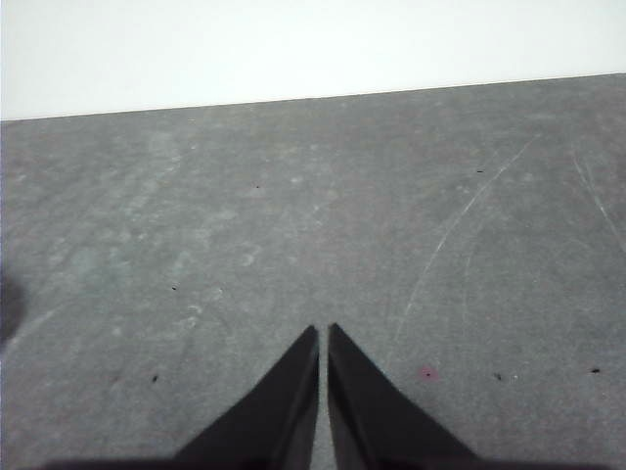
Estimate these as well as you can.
What distance separates the spot at 263,176 from the camera? In millimetres, please. A rough figure will do. Format: JSON -> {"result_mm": 481}
Work out whether the spot at 82,416 or the spot at 293,398 is the more distant one. Format: JSON -> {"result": "spot at 82,416"}
Work out which of the spot at 69,28 and the spot at 273,320 is closer to the camera. Format: JSON -> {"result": "spot at 273,320"}
From where this photo was taken, how far away is the spot at 384,350? In millimetres, please. A rough figure will do. Format: JSON -> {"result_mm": 269}
What's the z-distance of the spot at 56,415 from the camera? In millimetres, please. A rough figure will do. Format: JSON -> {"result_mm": 245}
